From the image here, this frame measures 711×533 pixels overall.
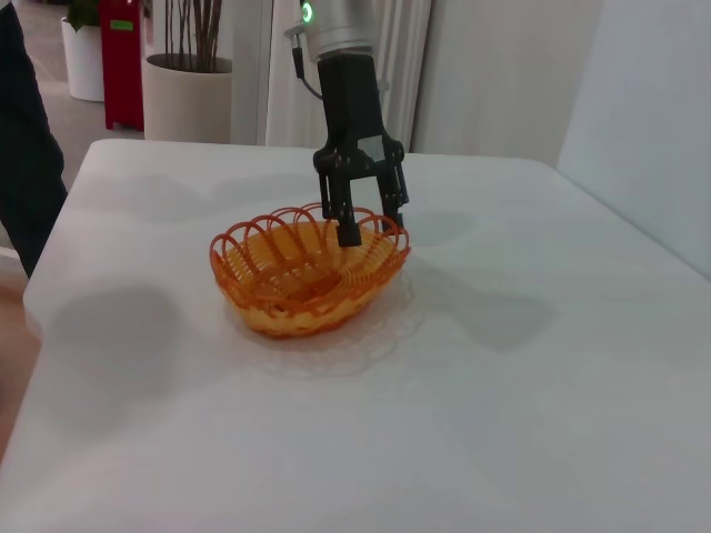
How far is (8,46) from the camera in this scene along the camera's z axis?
1.17m

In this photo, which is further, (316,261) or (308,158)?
(308,158)

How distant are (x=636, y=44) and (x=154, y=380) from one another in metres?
0.65

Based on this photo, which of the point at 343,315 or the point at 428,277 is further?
the point at 428,277

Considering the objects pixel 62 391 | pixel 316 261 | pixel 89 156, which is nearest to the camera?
pixel 62 391

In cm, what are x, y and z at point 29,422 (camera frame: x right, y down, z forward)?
(-18.0, 8.4, 36.6)

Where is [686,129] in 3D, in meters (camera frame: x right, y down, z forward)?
(0.329, -0.141, 0.692)

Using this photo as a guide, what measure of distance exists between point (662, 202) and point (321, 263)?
1.306 feet

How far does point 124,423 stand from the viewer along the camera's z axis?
374 mm

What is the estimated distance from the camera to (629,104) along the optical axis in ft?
2.56

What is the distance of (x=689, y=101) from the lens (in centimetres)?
68.8

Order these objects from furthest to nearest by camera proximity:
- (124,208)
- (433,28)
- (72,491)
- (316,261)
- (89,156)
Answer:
(433,28) → (89,156) → (124,208) → (316,261) → (72,491)

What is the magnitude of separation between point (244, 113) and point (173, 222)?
4.808 feet

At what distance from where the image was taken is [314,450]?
14.61 inches

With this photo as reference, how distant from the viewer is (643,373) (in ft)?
1.58

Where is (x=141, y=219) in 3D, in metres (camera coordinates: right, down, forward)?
(-0.202, -0.044, 0.619)

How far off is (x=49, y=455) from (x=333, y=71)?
1.045ft

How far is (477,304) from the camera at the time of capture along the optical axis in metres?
0.55

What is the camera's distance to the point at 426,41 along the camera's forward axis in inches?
72.18

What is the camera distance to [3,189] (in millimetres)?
1290

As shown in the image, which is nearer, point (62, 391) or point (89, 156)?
point (62, 391)

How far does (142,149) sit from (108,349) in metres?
0.42

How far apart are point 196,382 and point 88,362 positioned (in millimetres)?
69
